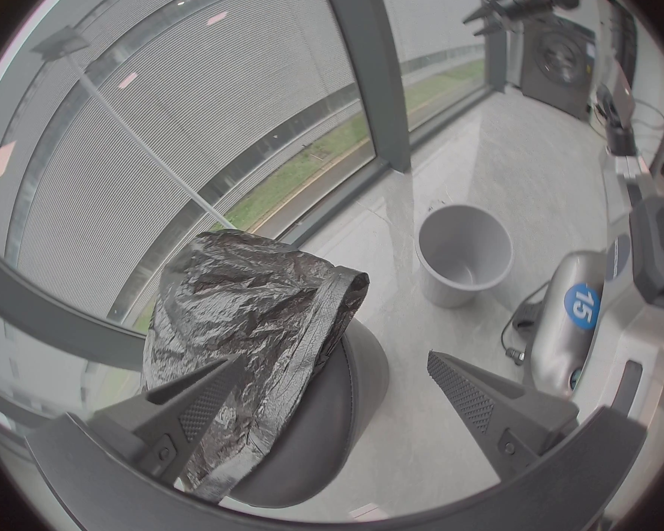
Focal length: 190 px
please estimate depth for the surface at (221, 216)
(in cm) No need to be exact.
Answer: The surface at (221, 216) sits about 59 cm away.
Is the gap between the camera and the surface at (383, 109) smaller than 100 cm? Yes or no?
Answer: Yes.
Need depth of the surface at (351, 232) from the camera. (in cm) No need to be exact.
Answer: About 75 cm from the camera.
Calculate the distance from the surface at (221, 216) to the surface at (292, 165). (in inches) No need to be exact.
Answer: 12 in or so.
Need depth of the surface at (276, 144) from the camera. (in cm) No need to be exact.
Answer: Around 56 cm.
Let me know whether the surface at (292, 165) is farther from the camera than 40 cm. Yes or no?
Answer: Yes.
